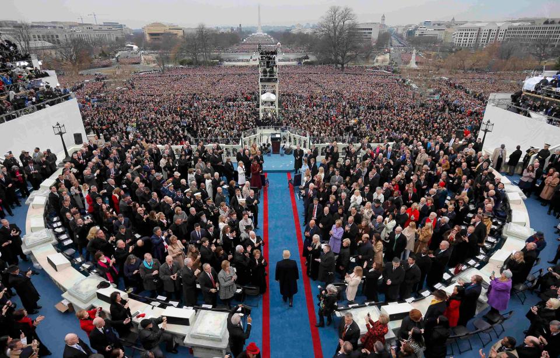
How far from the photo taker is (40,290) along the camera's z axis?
665 centimetres

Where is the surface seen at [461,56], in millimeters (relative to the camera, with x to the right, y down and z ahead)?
(40552, -27339, 65312)

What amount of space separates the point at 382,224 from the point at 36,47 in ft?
291

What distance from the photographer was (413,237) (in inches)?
282

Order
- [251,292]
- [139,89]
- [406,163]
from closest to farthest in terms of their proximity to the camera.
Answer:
1. [251,292]
2. [406,163]
3. [139,89]

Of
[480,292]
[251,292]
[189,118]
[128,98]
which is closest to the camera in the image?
[480,292]

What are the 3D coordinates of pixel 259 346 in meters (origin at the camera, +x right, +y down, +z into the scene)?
(-0.40, 3.31, 5.79)

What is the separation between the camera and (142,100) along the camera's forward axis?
32438 mm

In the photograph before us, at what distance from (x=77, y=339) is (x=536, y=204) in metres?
13.0

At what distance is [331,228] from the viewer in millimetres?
8047

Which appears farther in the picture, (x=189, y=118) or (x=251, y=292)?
(x=189, y=118)

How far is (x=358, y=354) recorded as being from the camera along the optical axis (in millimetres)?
4266

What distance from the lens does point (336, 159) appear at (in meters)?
12.4

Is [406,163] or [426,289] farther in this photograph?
[406,163]

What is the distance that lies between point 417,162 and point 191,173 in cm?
845

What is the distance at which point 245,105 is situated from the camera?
30.1m

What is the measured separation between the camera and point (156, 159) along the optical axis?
40.1 ft

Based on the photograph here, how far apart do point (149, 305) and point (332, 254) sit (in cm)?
392

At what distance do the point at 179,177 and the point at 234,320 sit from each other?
7154mm

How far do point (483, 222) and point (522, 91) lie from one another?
16273 millimetres

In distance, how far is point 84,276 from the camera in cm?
655

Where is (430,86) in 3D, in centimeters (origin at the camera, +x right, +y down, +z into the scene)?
(2250, -1381, 4384)

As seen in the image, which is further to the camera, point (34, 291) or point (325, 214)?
point (325, 214)
